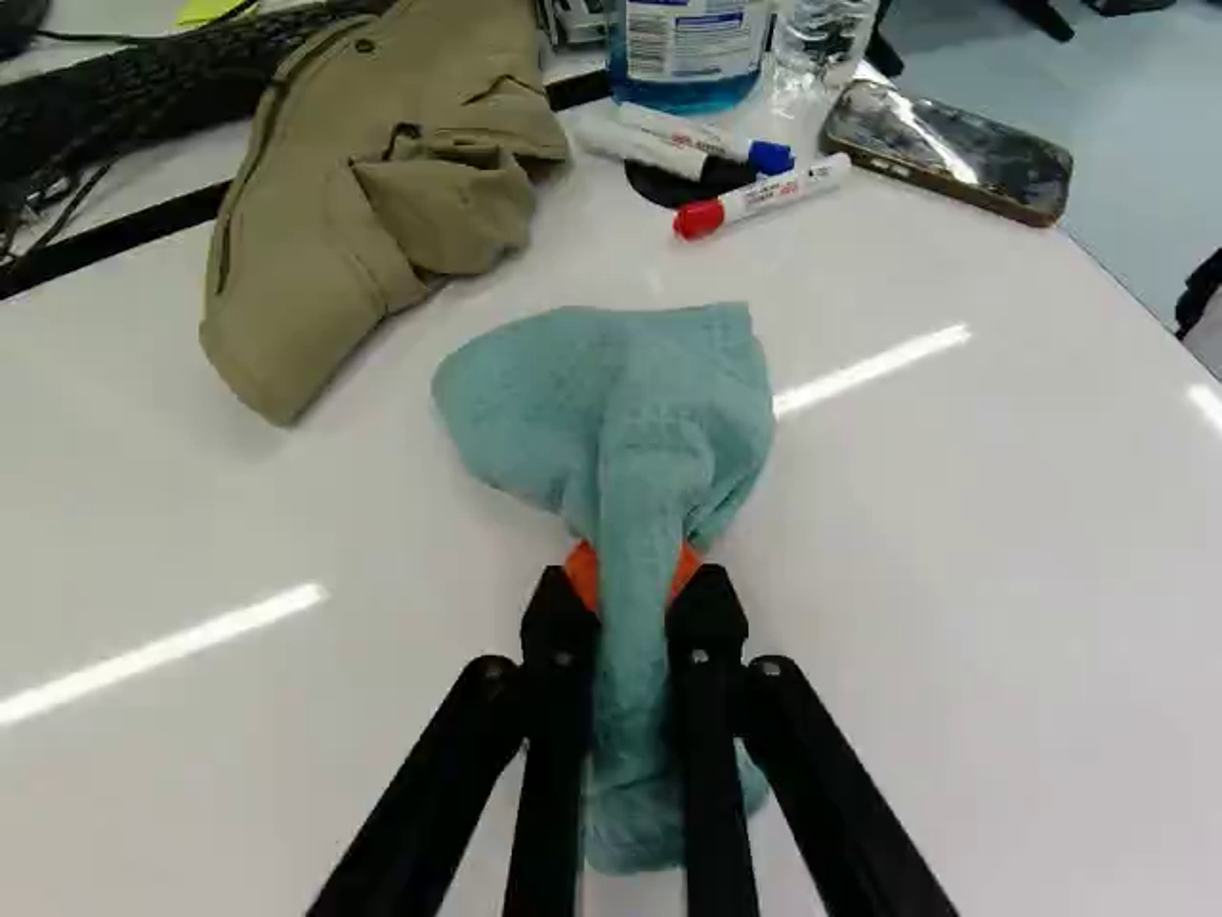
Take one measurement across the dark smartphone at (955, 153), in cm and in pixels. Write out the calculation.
Real size: about 16.2 cm
Edge pixels: (833, 110), (1069, 193)
Size in the image = sqrt((1069 - 833)^2 + (193 - 110)^2) = 250 px
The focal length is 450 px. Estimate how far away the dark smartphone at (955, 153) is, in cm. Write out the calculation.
Depth = focal length * real size / size in the image = 450 * 16.2 / 250 = 29.2 cm
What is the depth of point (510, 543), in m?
0.211
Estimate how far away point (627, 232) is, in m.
0.287
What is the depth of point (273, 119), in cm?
30.1
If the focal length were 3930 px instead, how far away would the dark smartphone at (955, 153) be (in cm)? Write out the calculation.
Depth = focal length * real size / size in the image = 3930 * 16.2 / 250 = 254.7 cm
